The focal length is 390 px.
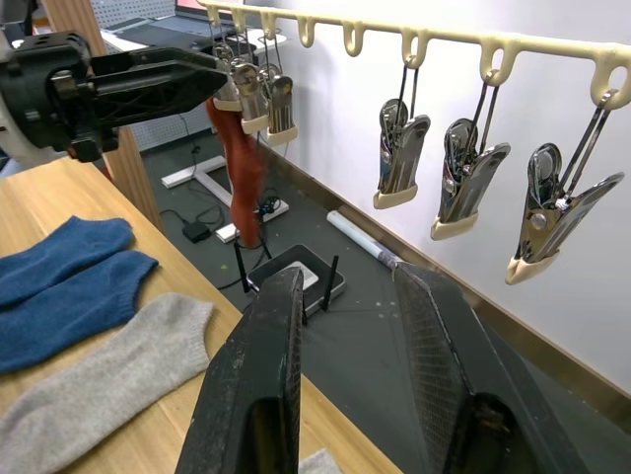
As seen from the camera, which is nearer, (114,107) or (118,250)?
(114,107)

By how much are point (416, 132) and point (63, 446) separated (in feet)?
1.055

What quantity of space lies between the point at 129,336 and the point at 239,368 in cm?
33.2

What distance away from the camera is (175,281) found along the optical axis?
40.4 cm

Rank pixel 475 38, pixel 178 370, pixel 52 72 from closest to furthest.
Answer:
pixel 475 38 → pixel 52 72 → pixel 178 370

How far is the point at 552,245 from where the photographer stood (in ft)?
0.612

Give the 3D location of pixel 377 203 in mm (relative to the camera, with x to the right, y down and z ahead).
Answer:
(36, -19, 232)

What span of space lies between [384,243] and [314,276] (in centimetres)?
29.9

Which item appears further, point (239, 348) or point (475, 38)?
point (475, 38)

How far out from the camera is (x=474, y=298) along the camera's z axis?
3.637 ft

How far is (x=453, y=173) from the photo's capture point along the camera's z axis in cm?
21.7

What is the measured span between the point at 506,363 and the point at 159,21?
1543 millimetres

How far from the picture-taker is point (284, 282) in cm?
8.9

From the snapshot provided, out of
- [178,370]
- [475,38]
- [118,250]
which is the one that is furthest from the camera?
[118,250]

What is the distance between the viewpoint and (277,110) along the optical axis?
0.893ft

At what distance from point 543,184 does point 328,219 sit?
1255 millimetres

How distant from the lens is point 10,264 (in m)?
0.416

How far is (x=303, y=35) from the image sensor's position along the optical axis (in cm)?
24.5

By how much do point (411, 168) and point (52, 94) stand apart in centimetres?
19.4

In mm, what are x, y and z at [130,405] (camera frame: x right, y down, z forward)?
(-147, 133, 299)

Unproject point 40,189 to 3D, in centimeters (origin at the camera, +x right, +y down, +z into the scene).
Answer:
(-39.6, -6.8, 54.2)

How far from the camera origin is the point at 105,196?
528 millimetres
